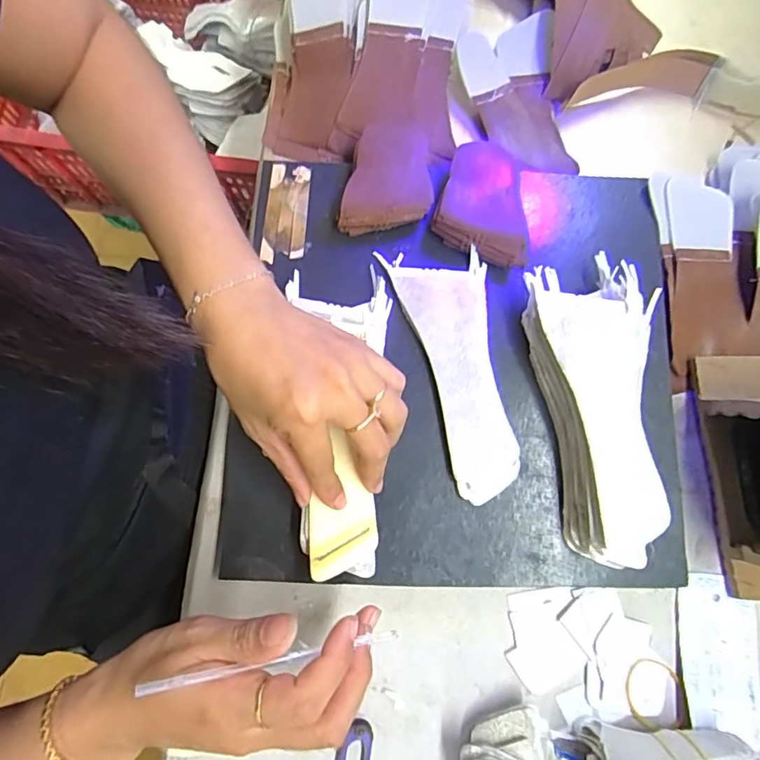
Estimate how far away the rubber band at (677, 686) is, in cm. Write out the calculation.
Endpoints: (665, 663), (632, 716)
Physical span ≈ 4.1 cm
Apparent span = √((665 − 632)² + (716 − 663)²) = 62 px
Focal length ≈ 520 px
Depth = focal length × physical span ÷ apparent span = 520 × 4.1 ÷ 62 = 34.4 cm
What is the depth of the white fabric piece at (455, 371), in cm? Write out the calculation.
Endpoints: (399, 253), (486, 503)
Physical span ≈ 18.4 cm
Apparent span = √((486 − 399)² + (503 − 253)²) = 265 px
Depth = focal length × physical span ÷ apparent span = 520 × 18.4 ÷ 265 = 36.1 cm
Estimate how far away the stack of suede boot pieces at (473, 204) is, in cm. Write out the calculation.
Endpoints: (486, 141), (487, 262)
Physical span ≈ 8.8 cm
Apparent span = √((487 − 486)² + (262 − 141)²) = 121 px
Depth = focal length × physical span ÷ apparent span = 520 × 8.8 ÷ 121 = 37.8 cm
